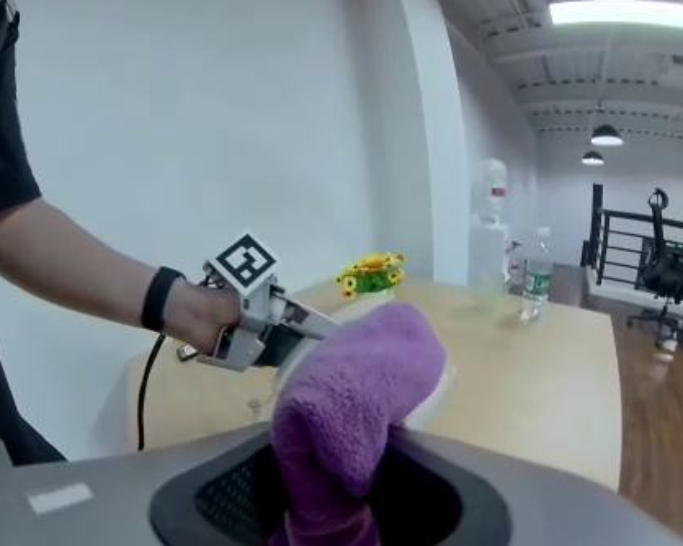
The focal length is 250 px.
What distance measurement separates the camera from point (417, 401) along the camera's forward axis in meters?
0.090

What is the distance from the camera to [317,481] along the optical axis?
70mm

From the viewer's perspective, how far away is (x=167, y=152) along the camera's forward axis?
2.096 ft

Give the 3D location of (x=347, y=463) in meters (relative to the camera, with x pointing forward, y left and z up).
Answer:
(0.066, -0.002, -0.061)

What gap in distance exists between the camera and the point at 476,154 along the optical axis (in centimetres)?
240.9

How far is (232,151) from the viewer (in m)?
0.781

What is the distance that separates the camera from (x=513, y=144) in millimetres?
3335

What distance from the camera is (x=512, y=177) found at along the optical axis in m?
3.295

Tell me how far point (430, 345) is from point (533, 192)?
234.57 inches

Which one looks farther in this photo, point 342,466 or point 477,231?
point 477,231

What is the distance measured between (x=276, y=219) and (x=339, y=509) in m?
0.938

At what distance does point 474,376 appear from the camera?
398 mm

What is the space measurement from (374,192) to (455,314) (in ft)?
2.784

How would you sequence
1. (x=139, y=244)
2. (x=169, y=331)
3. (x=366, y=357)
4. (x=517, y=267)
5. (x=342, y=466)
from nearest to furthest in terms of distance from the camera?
(x=342, y=466), (x=366, y=357), (x=169, y=331), (x=139, y=244), (x=517, y=267)

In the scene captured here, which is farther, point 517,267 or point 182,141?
point 517,267

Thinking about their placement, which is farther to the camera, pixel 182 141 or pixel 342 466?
pixel 182 141

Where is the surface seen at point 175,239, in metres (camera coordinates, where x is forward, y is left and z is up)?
(0.687, 0.514, 0.116)

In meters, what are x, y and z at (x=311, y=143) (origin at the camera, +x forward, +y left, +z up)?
(0.992, 0.123, 0.548)

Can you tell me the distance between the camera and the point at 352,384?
0.076 metres

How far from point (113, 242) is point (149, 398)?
1.502ft

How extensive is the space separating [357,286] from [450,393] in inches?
13.57

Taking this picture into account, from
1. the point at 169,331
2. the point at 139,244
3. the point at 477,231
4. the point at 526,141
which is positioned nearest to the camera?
the point at 169,331

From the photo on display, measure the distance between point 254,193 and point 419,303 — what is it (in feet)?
2.230
